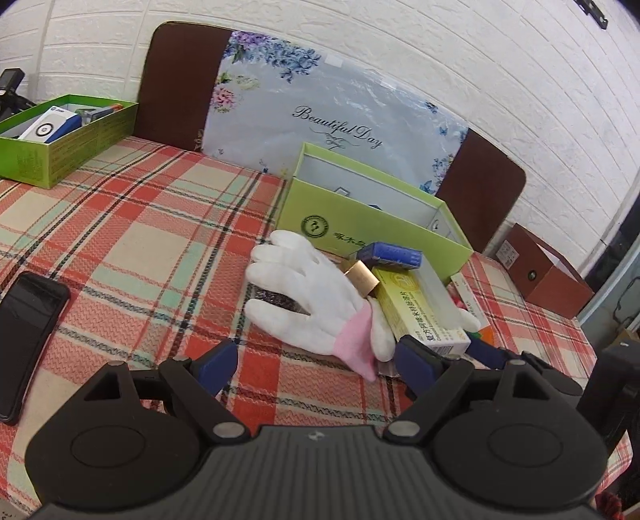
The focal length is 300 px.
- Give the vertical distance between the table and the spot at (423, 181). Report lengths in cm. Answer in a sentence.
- Measured up from the table, the spot at (423, 181) is at 9cm.
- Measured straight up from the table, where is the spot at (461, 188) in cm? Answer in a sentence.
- Measured up from the table, the spot at (461, 188) is at 12cm.
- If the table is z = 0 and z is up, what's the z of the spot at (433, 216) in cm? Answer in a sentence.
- The spot at (433, 216) is 6cm above the table.
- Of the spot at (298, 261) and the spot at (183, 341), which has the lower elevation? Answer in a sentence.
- Of the spot at (298, 261) and the spot at (183, 341), the spot at (183, 341) is lower.
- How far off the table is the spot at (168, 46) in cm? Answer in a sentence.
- Measured up from the table, the spot at (168, 46) is at 19cm.
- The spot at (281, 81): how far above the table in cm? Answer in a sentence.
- The spot at (281, 81) is 17cm above the table.
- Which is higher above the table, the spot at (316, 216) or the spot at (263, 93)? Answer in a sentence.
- Of the spot at (316, 216) and the spot at (263, 93), the spot at (263, 93) is higher.
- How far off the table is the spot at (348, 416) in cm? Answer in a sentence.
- Relative to the table, the height of the spot at (348, 416) is 0cm.
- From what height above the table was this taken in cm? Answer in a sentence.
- The camera is 22cm above the table.
